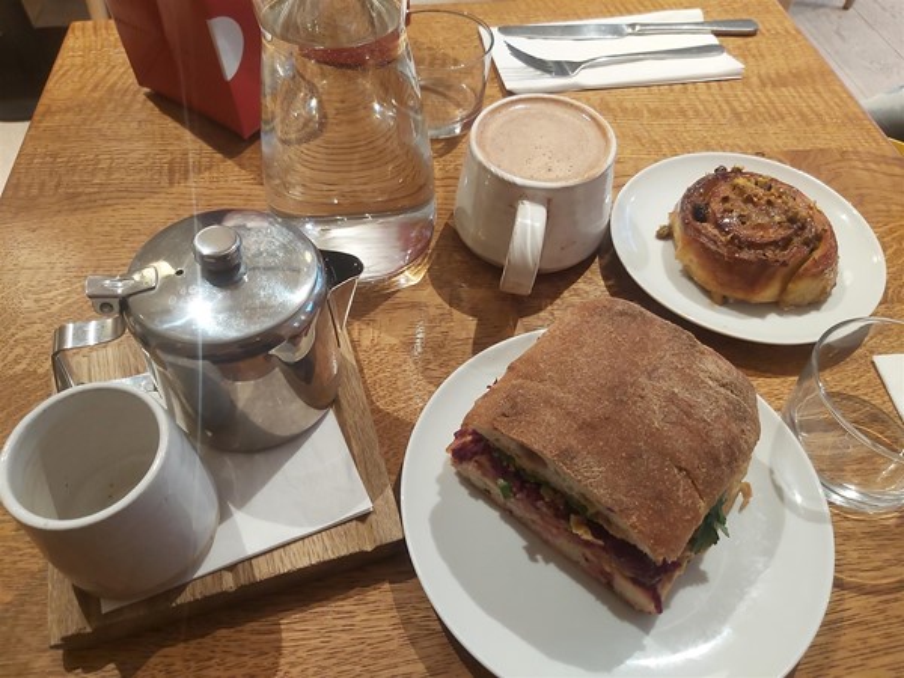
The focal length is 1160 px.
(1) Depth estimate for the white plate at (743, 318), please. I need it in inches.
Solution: 27.9 inches
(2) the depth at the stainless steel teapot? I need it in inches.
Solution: 21.7 inches
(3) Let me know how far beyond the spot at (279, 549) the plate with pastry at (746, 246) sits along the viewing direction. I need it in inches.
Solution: 4.6 inches
